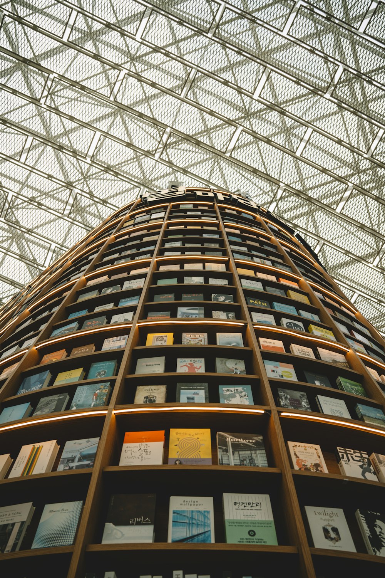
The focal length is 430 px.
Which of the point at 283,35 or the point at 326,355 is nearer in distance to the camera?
the point at 326,355

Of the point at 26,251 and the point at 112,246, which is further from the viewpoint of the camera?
the point at 26,251

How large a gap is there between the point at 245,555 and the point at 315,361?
1.97 meters

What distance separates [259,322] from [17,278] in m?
14.4

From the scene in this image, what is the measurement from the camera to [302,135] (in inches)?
491

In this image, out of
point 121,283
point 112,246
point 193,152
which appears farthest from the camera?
point 193,152

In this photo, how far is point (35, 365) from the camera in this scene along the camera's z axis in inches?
163

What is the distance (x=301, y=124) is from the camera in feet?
39.8

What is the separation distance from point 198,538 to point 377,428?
60.6 inches

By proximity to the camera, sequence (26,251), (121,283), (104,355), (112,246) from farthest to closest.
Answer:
(26,251), (112,246), (121,283), (104,355)

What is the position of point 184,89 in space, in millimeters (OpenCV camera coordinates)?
(-210, -5568, 12055)

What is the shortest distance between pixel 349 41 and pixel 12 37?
8.97m

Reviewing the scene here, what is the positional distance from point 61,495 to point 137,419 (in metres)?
0.70

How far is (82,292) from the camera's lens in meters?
5.51

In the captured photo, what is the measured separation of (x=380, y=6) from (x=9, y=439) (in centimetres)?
1211

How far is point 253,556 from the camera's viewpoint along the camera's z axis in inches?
89.1

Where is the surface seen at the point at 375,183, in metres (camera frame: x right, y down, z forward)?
(5.54, -3.17, 13.01)

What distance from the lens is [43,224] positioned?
15.4 m

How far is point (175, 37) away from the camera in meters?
11.3

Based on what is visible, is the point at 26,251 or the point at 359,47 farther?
the point at 26,251

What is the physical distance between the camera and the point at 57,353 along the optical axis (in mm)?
4285

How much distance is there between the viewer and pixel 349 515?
2.82 metres

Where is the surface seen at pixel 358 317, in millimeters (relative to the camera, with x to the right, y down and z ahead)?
(2444, 417, 6348)
